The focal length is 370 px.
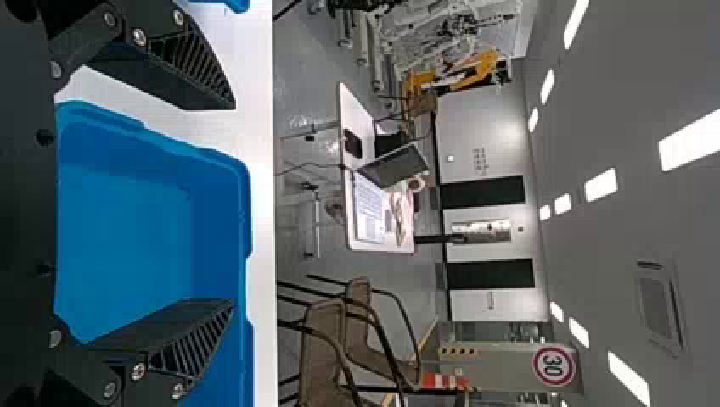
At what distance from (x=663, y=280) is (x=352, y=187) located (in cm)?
351.2

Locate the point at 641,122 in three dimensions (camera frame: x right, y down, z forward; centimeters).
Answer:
(264.6, -76.1, 350.2)

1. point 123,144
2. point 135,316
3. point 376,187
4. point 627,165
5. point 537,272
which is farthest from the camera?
point 537,272

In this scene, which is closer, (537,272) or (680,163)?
(680,163)

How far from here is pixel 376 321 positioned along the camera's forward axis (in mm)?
1758

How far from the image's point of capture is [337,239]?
116.78 inches

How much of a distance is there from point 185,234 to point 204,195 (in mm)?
54

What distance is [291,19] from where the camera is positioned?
2.62 metres

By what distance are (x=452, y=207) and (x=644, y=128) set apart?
4254 mm

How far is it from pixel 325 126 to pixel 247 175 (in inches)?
38.57

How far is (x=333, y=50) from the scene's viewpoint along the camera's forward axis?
3361 mm

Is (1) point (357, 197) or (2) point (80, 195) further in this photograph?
(1) point (357, 197)

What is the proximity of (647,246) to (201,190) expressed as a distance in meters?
4.29

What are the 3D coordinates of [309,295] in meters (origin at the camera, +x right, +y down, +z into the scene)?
(-0.361, 0.616, 2.415)

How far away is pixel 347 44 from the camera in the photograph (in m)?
3.56

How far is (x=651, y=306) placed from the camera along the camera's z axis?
357.4 centimetres

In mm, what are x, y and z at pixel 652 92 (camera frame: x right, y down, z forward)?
(2557, -977, 3245)

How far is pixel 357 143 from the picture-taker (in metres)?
1.39

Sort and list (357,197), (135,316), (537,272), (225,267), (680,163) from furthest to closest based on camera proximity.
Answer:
(537,272)
(680,163)
(357,197)
(225,267)
(135,316)

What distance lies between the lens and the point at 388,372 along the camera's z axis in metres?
1.77

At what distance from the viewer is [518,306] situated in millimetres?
7355

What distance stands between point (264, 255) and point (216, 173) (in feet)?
0.71

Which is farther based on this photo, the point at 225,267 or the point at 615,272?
the point at 615,272
